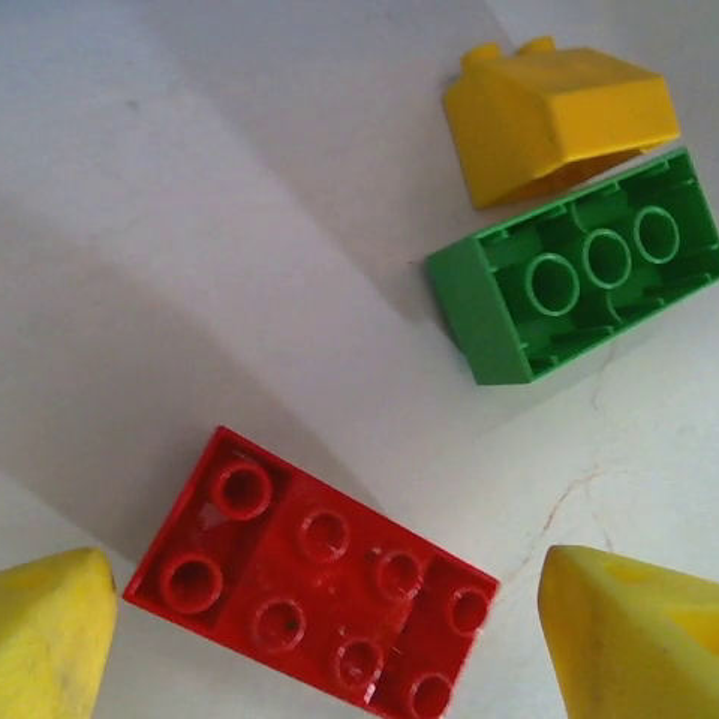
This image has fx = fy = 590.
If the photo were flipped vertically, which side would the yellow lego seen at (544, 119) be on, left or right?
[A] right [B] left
[A]
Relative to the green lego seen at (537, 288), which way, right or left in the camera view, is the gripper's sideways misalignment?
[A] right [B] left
[B]
